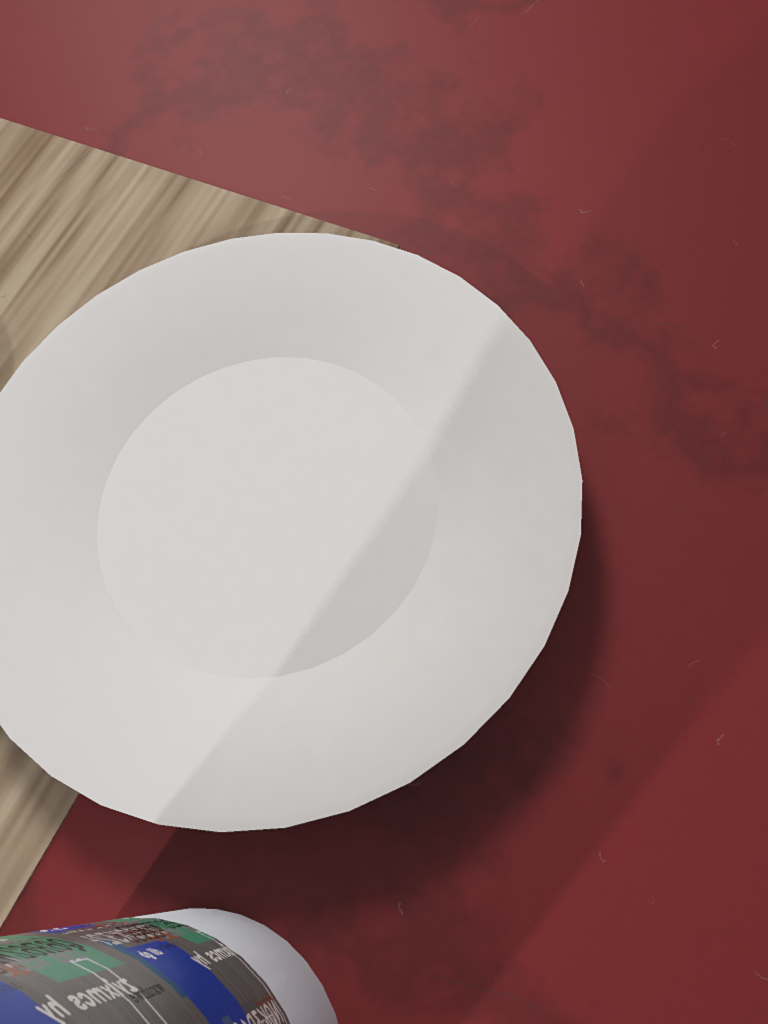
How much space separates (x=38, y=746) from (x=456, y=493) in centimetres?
12.9

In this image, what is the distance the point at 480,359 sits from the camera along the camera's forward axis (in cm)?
24.5

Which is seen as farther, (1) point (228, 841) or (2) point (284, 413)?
(2) point (284, 413)

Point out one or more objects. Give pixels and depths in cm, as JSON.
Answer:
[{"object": "plate", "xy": [276, 530], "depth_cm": 24.1}]

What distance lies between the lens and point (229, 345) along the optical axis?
0.870ft

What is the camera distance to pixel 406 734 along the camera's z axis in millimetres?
204

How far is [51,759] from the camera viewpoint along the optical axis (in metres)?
0.210

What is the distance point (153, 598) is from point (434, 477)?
88 mm

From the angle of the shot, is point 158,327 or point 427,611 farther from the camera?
point 158,327

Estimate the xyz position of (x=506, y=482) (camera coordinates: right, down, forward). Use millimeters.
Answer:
(34, -8, 230)

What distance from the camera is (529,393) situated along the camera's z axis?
0.236 metres

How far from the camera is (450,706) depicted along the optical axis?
205 millimetres

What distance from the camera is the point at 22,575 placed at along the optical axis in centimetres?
23.6

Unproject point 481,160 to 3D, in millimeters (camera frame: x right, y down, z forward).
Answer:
(34, -124, 293)

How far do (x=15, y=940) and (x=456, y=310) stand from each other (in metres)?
0.194

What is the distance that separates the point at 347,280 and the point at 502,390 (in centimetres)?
6.3

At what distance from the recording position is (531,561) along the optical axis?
0.715ft

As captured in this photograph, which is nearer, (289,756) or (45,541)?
(289,756)
